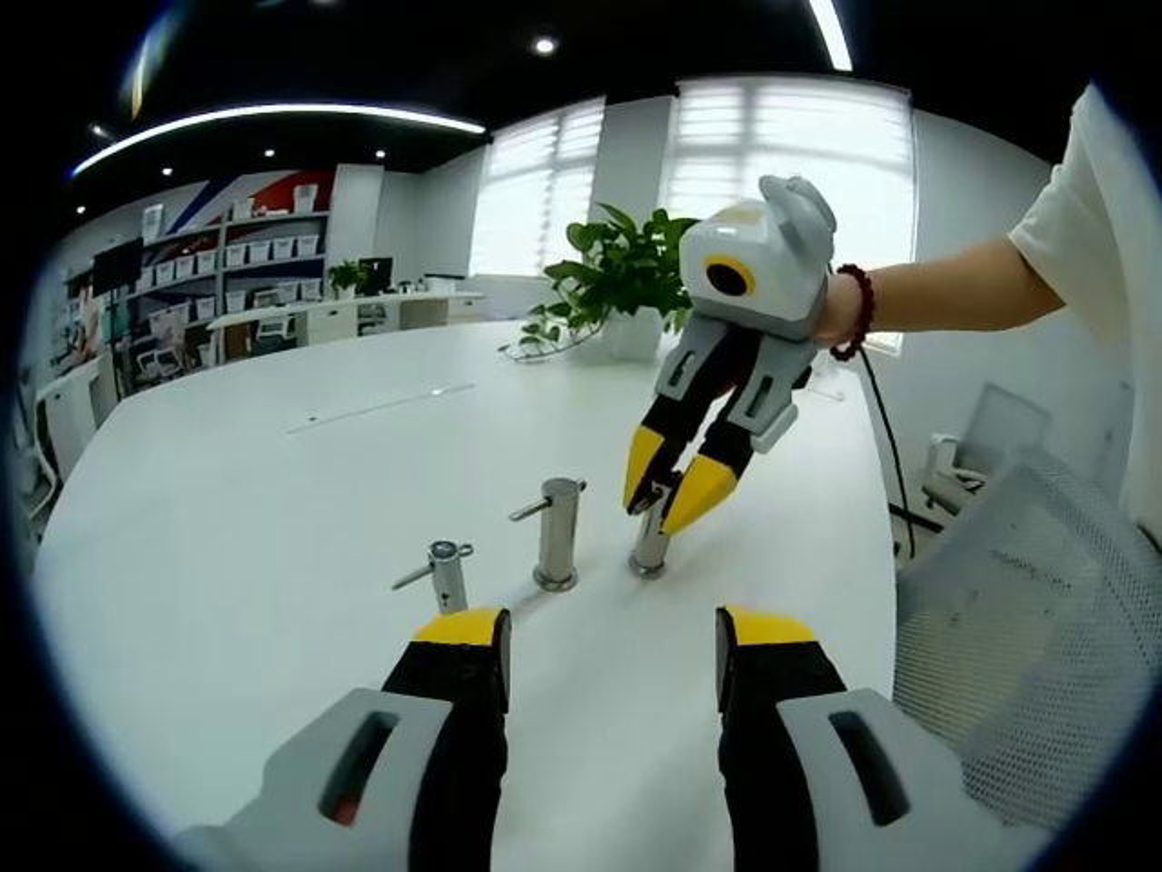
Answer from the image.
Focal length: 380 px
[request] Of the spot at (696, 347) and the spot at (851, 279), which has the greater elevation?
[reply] The spot at (851, 279).
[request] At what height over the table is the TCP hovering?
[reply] 6.6 cm.
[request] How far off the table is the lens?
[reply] 16.5 cm.
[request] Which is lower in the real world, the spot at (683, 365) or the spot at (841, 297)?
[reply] The spot at (683, 365).
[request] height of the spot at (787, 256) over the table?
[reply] 19.5 cm.
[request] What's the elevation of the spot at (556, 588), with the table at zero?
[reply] 0.0 cm.
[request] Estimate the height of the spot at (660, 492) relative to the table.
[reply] 6.1 cm.
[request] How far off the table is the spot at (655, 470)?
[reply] 7.0 cm.
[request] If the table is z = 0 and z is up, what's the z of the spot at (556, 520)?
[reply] 4.9 cm.
